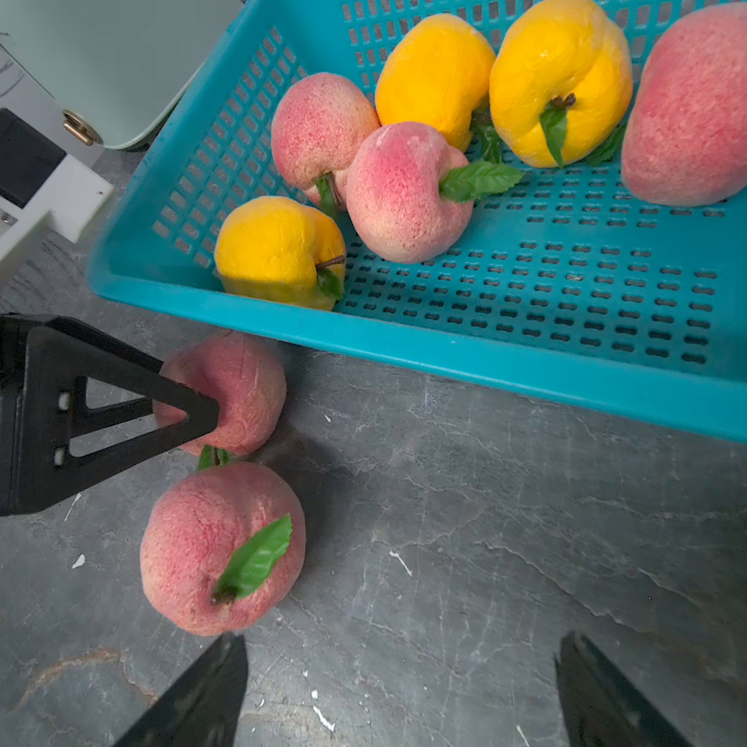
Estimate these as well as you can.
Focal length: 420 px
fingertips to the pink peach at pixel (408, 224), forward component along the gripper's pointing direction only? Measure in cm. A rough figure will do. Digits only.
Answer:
18
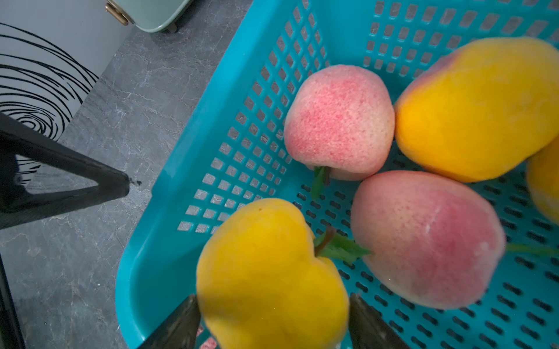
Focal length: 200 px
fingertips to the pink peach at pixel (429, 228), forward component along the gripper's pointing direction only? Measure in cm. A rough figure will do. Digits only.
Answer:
1
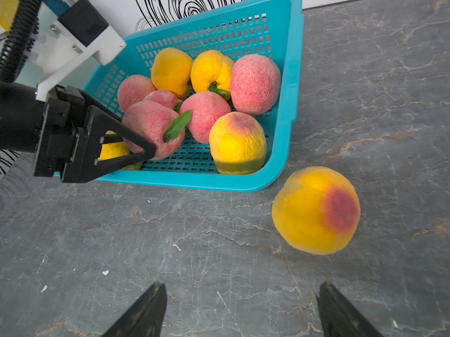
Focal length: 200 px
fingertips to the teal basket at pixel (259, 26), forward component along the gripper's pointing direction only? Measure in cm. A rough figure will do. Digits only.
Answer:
30
